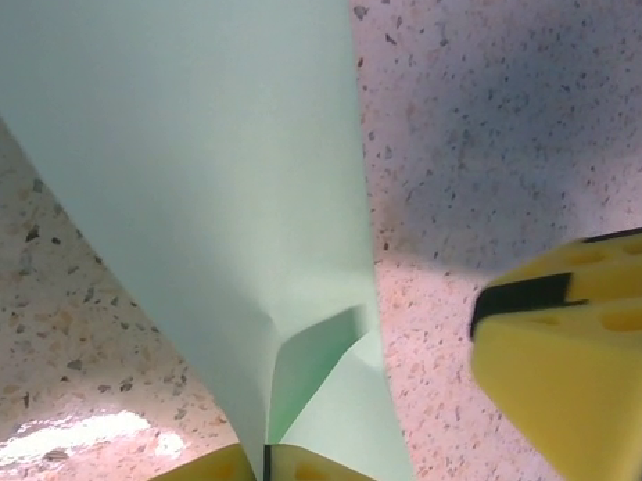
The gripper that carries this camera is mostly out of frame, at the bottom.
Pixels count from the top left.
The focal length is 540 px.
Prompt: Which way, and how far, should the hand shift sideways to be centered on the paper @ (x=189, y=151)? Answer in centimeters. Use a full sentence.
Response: The side offset from the fingertips to the paper @ (x=189, y=151) works out to 1.5 cm to the left.

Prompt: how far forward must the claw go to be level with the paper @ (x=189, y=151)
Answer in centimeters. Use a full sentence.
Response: Depth-wise, along the approach, the paper @ (x=189, y=151) lies in front of the fingers by 3.6 cm.

